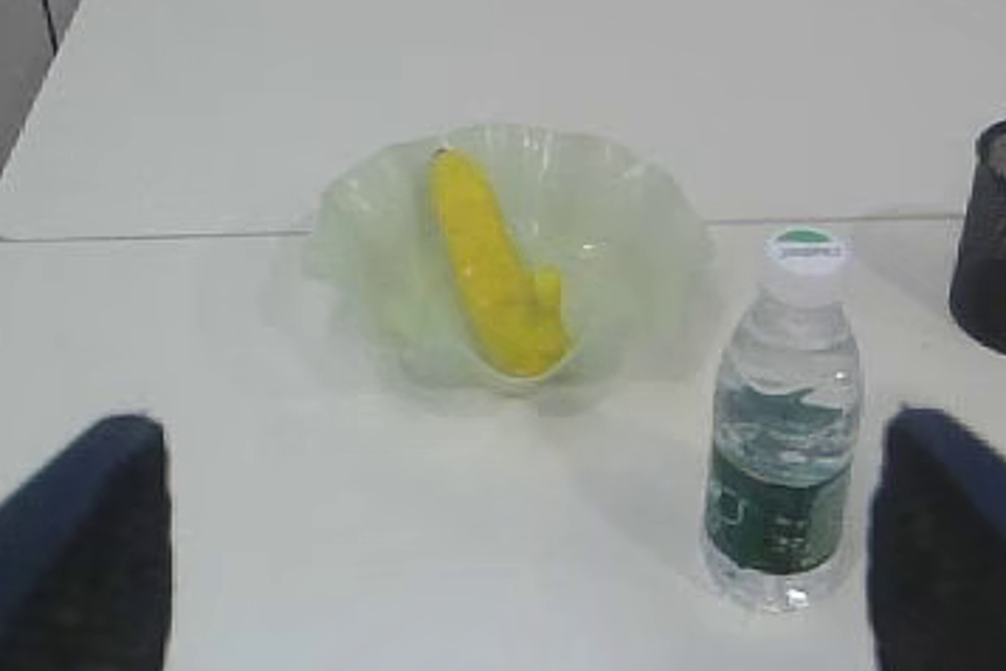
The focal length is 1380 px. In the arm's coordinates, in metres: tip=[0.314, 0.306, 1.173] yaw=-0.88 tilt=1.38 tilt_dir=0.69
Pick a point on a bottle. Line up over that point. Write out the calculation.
Bottle: pixel (790, 373)
Spot straight below the gripper: below the image
Offset right in the image ≈ 0.120 m
Offset up in the image ≈ 0.334 m
Image right, in the arm's axes = (cos(yaw), sin(yaw)) = (cos(-0.88), sin(-0.88)) = (0.637, -0.771)
Image up, in the arm's axes = (-sin(yaw), cos(yaw)) = (0.771, 0.637)
Move = offset right × image right + offset up × image up = 0.120 × (0.637, -0.771) + 0.334 × (0.771, 0.637) = (0.334, 0.120) m
Goal = tip + move = (0.314, 0.306) + (0.334, 0.120) = (0.648, 0.426) m
Length of the move = √(0.334² + 0.120²) = 0.355 m
Lined up to begin with (within 0.02 m)? 0.355 ≥ 0.02, so no
